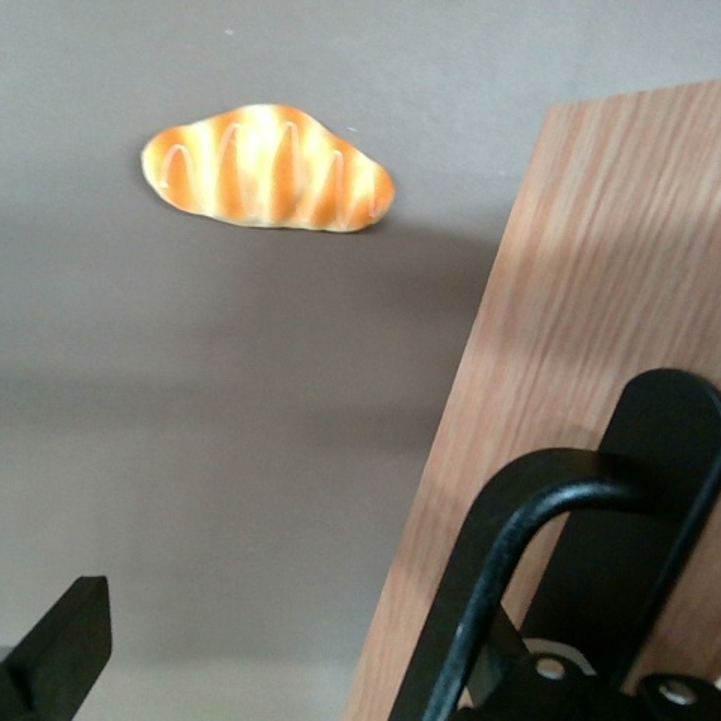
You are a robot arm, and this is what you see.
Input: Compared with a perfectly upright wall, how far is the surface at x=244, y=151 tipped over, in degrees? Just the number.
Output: 79
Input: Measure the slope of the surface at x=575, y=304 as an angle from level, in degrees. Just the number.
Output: 83
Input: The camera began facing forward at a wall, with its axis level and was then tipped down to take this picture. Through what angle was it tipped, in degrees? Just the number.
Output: 67
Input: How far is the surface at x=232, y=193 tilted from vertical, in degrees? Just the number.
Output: 74
